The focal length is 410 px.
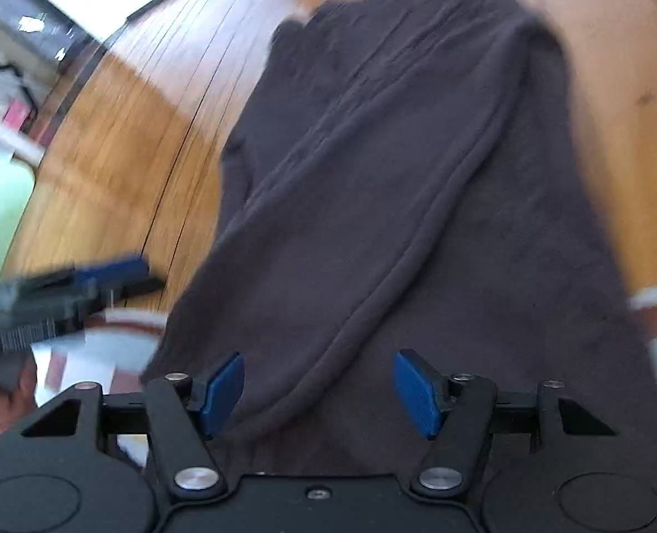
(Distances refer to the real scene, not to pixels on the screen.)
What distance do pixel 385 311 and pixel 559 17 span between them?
316 millimetres

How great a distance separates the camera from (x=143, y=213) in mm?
468

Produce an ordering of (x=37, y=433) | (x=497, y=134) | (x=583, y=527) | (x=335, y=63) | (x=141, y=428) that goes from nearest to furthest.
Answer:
(x=583, y=527), (x=37, y=433), (x=141, y=428), (x=497, y=134), (x=335, y=63)

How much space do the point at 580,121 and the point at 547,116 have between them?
0.026 m

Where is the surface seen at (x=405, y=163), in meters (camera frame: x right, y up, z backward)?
(0.057, 0.076, -0.294)

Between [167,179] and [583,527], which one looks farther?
[167,179]

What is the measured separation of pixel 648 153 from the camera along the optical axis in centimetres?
20.5

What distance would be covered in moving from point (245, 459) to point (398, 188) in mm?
216

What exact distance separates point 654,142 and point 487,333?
7.04 inches

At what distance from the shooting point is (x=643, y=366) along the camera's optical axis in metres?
0.161

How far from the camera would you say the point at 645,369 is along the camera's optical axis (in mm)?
160

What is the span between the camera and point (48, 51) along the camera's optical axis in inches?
65.50

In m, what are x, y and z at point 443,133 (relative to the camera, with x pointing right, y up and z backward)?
(0.087, 0.100, -0.292)

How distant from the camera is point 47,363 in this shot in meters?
0.450

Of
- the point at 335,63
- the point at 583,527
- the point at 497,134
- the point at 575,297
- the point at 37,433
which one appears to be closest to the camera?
the point at 583,527

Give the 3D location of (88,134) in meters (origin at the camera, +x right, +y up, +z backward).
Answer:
(-0.550, 0.306, -0.801)

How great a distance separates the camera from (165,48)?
2.544 ft

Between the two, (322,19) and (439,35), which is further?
(322,19)

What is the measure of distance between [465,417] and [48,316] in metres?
0.226

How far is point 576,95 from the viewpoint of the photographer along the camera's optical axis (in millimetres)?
250

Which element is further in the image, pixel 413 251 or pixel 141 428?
pixel 413 251

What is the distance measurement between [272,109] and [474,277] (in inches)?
11.57

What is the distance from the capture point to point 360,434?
0.224 metres
